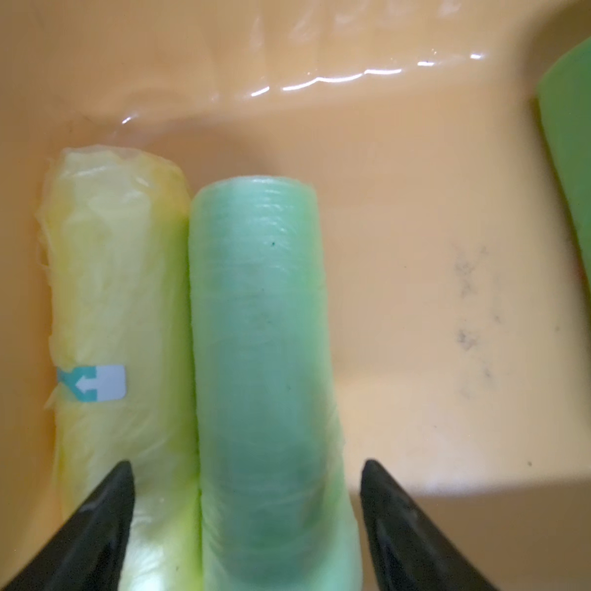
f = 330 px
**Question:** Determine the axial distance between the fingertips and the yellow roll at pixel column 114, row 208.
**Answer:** 1.5 in

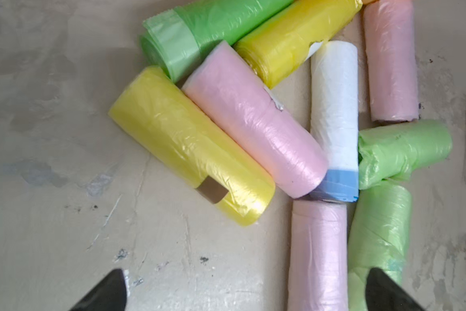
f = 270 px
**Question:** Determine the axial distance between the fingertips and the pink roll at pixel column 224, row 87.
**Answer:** 5.0 in

